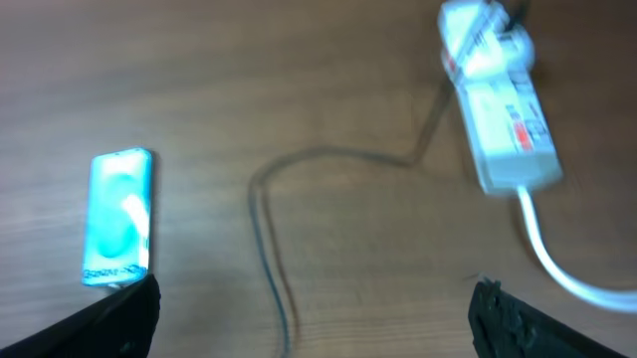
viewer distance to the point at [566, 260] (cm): 28
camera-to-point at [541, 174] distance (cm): 28
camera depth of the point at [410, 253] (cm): 30
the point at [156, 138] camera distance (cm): 38
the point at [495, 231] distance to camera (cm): 30
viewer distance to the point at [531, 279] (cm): 28
